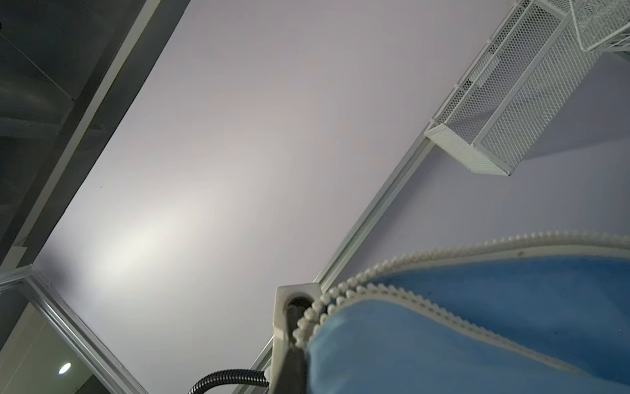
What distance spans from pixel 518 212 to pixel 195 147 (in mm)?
607

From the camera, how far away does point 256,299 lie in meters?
0.67

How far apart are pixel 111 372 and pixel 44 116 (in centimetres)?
213.8

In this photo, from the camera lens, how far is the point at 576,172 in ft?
1.81

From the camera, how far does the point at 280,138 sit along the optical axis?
0.64 metres

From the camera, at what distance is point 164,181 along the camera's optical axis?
700mm

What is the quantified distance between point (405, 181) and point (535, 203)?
213mm

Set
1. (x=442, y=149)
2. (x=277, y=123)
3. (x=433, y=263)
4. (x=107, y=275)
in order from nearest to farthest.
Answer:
(x=433, y=263) < (x=442, y=149) < (x=277, y=123) < (x=107, y=275)

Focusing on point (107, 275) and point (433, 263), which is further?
point (107, 275)

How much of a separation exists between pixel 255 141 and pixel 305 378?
23.59 inches

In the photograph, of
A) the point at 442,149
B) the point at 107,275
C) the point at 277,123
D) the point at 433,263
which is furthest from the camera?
the point at 107,275

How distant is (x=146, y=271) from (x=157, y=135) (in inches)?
10.74

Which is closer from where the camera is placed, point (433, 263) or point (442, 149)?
point (433, 263)

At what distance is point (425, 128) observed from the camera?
1.856 feet

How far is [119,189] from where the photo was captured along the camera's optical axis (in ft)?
2.38

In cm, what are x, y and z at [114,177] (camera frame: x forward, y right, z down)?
(72.7, -44.2, -4.2)

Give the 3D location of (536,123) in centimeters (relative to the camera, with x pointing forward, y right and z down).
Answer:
(40.8, 26.7, -8.4)

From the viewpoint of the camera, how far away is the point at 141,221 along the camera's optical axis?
717 mm

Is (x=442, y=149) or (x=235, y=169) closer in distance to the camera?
(x=442, y=149)

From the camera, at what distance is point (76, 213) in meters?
0.75

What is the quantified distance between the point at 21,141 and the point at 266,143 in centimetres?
235.4

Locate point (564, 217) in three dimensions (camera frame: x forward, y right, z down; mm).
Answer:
(562, 407, 30)

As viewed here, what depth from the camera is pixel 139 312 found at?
28.72 inches
